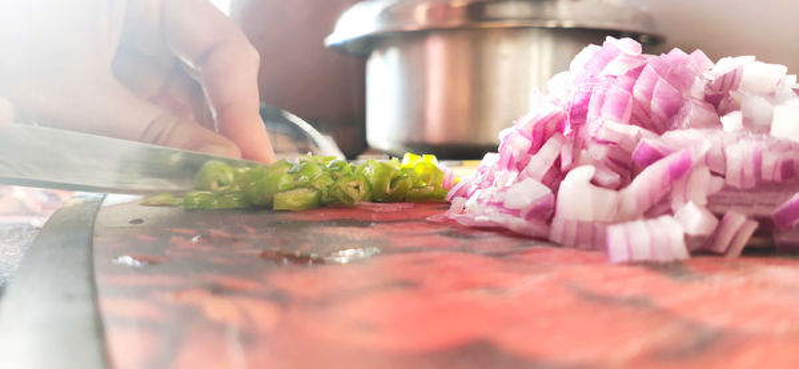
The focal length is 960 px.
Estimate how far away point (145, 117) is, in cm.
33.2
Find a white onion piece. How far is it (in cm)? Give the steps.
Pixel: (646, 240)
Opposite edges: (606, 241), (683, 240)
Apparent span = sqrt((683 - 606)^2 + (241 - 240)^2) = 77 px
Real span ≈ 1.8 cm
Distance from the camera = focal length * real span / apparent span = 960 * 1.8 / 77 = 22.4 cm
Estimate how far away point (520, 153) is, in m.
0.279
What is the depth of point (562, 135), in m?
0.275
